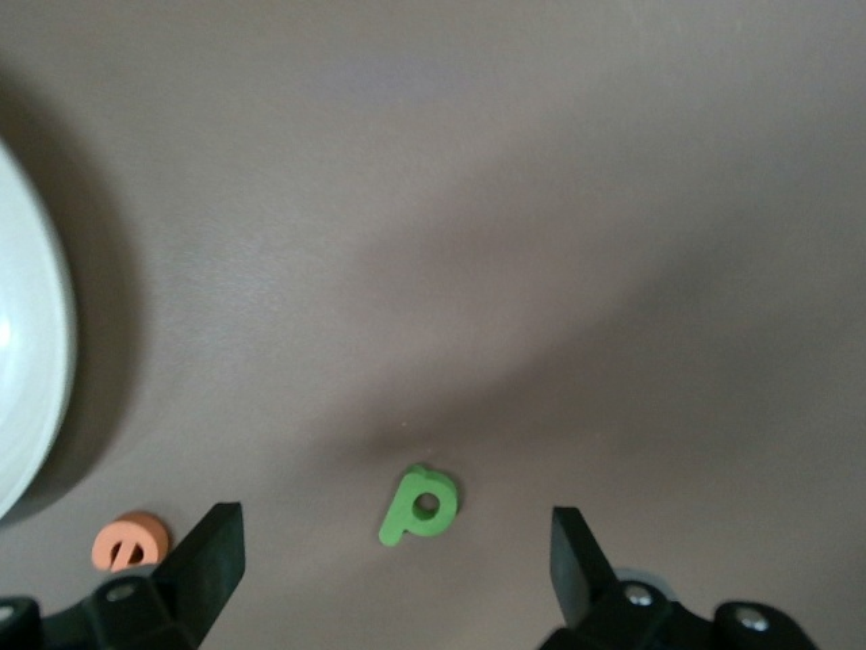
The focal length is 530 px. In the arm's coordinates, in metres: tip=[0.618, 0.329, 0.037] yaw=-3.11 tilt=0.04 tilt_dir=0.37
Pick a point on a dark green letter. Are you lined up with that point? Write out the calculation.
Dark green letter: at (418, 501)
Where the gripper would land: (410, 472)
Offset right in the image ≈ 0.003 m
Offset up in the image ≈ -0.015 m
Image right, in the arm's axes = (cos(yaw), sin(yaw)) = (cos(-3.11), sin(-3.11)) = (-1.000, -0.032)
Image up, in the arm's axes = (-sin(yaw), cos(yaw)) = (0.032, -1.000)
Move = offset right · image right + offset up · image up = 0.003 · (-1.000, -0.032) + (-0.015) · (0.032, -1.000) = (-0.003, 0.015) m
Goal = tip + move = (0.618, 0.329) + (-0.003, 0.015) = (0.615, 0.344) m
Length of the move = √((-0.003)² + 0.015²) = 0.015 m
Lined up (within 0.02 m)? 0.015 < 0.02, so yes
